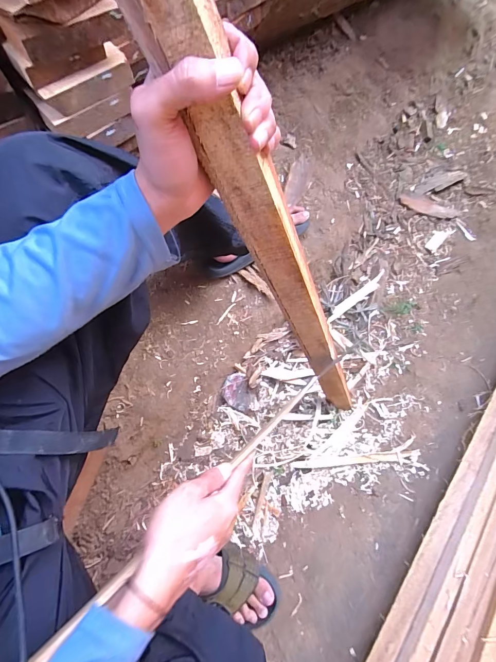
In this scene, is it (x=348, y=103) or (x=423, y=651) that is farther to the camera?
(x=348, y=103)

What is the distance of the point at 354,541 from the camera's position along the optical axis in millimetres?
613

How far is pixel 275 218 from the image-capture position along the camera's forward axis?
29.8 centimetres

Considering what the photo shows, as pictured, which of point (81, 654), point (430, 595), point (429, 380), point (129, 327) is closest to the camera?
point (81, 654)

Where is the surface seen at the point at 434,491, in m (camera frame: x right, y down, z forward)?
(0.347, 0.299, 0.628)

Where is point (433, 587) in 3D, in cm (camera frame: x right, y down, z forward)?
(26.3, 36.3, 48.0)

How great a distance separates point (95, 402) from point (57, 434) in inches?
2.96

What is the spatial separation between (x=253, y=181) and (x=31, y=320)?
0.697ft

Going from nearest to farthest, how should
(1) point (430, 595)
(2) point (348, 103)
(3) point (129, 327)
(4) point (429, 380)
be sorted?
(3) point (129, 327), (1) point (430, 595), (4) point (429, 380), (2) point (348, 103)

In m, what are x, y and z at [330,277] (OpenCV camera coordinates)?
(0.202, -0.130, 0.826)

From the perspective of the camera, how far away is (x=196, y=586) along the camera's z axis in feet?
1.688

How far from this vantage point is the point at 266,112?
233 mm

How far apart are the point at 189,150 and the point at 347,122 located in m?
0.929

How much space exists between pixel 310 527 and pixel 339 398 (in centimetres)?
25.1

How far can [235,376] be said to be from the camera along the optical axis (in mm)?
731

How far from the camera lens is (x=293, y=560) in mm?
625

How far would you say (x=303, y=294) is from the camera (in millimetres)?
394

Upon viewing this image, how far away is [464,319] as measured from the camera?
80.1 centimetres

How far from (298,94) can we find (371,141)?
245mm

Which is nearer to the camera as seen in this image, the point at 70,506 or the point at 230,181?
the point at 230,181

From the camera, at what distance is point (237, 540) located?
664mm

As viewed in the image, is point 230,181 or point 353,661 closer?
point 230,181

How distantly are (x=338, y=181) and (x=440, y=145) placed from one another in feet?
1.313
